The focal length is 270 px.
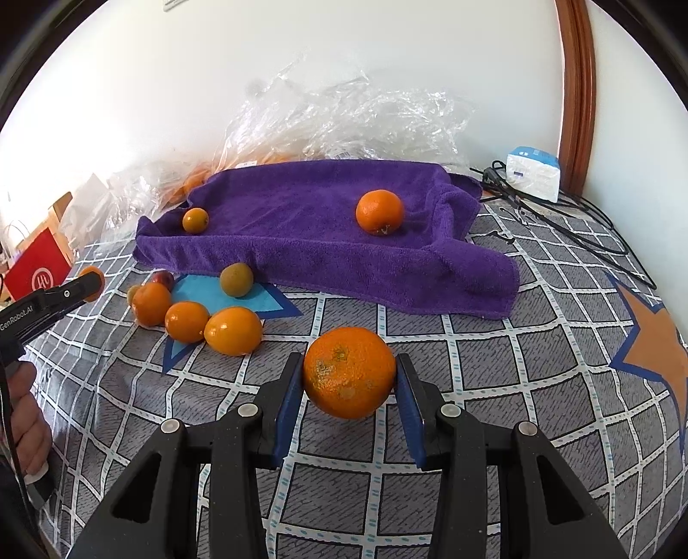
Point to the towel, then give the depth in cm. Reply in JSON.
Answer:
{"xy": [310, 232], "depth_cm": 25.5}

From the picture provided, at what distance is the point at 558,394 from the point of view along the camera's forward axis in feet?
0.356

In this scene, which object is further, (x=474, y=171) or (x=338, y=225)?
(x=474, y=171)

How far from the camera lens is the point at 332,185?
33.7cm

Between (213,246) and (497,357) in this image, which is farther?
(213,246)

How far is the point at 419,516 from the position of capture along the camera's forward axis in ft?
0.269

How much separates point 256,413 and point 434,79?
1.742 ft

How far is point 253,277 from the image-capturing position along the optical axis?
7.94 inches

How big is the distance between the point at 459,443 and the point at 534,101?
0.598m

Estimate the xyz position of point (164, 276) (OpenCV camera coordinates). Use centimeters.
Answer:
(-17.4, -1.6, 20.8)

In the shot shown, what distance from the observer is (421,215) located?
0.258m

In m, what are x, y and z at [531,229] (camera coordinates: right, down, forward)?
(0.205, -0.071, 0.240)

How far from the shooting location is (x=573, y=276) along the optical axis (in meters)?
0.177

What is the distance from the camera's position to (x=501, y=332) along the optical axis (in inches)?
5.90

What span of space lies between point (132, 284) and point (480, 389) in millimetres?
346

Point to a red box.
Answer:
(36, 270)

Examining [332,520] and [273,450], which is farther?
[332,520]

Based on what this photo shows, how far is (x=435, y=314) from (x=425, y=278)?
0.090 ft

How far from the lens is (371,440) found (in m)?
0.116
